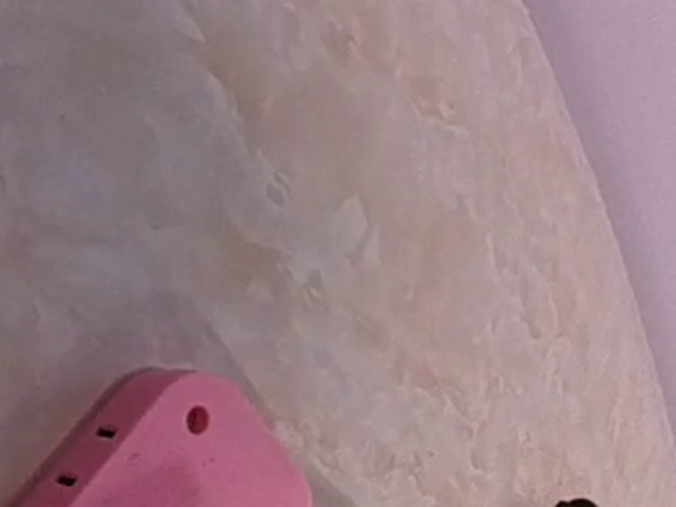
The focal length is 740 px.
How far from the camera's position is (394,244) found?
0.754ft

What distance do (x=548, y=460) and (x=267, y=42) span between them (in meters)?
0.225

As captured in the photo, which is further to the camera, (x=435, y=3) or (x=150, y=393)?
(x=435, y=3)

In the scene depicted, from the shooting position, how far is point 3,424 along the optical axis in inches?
4.95

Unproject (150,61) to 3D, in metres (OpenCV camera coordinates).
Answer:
(-0.043, -0.044, 0.161)

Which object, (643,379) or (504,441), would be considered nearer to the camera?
(504,441)

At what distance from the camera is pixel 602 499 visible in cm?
37.0

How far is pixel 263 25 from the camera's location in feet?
0.628

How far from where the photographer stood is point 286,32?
199mm

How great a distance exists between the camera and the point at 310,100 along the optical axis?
204mm

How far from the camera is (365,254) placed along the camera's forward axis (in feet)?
0.714

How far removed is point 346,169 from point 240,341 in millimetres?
66

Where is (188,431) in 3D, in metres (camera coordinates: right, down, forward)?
(-0.029, 0.036, 0.141)

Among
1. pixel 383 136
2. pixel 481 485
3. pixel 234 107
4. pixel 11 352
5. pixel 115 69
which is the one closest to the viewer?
pixel 11 352

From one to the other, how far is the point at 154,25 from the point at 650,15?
276 millimetres

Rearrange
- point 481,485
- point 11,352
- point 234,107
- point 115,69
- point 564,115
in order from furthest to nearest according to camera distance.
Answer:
1. point 564,115
2. point 481,485
3. point 234,107
4. point 115,69
5. point 11,352

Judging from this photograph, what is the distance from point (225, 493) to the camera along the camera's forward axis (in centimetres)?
14.7

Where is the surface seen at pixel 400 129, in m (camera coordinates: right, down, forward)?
(0.021, -0.040, 0.240)

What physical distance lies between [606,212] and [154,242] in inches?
12.36

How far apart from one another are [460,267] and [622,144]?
188mm

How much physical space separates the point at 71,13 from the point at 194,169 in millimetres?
46

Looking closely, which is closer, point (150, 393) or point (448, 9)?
point (150, 393)

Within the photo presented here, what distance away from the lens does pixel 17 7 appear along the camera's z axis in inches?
5.25
